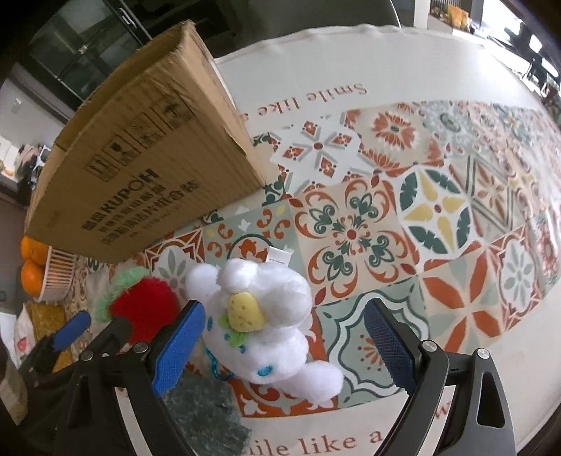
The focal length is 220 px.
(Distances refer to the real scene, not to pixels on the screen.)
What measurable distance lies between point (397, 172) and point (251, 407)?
265 mm

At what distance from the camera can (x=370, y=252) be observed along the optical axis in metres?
0.17

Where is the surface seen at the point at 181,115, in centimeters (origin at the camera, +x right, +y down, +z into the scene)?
(-5.8, -7.1, 9.7)

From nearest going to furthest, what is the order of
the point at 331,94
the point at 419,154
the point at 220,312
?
the point at 220,312 < the point at 419,154 < the point at 331,94

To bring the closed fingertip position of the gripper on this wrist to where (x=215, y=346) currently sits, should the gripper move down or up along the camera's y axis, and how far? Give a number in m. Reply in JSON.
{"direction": "down", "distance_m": 0.037}

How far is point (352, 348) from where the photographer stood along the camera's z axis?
156mm

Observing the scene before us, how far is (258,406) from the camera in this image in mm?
158

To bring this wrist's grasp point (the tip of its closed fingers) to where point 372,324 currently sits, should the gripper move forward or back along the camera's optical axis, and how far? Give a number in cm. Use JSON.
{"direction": "back", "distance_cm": 2.7}

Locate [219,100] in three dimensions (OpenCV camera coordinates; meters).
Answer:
(-0.044, -0.096, 0.119)

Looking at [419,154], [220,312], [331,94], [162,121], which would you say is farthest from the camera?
[331,94]

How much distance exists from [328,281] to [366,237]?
1.97 inches

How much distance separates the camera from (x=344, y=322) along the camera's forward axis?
16.3 cm

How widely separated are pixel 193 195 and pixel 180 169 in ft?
0.12

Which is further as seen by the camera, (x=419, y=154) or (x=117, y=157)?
(x=419, y=154)

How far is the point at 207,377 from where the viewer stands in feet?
0.53

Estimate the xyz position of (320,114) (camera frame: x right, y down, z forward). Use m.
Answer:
(0.042, -0.147, 0.217)

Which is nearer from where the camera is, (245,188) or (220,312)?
(220,312)

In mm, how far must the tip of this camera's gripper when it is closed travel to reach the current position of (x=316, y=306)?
52

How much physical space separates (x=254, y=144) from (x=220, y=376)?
24.6cm

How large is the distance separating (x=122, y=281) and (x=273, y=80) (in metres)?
0.32

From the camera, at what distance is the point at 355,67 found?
9.07 inches

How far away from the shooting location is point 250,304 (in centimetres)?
12.0

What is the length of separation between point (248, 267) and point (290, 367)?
73mm

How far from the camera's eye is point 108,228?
0.16m

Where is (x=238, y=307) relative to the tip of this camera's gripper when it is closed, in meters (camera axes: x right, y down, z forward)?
(-0.028, 0.003, -0.007)

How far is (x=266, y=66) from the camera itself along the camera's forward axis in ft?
0.88

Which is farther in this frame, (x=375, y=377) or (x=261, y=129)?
(x=261, y=129)
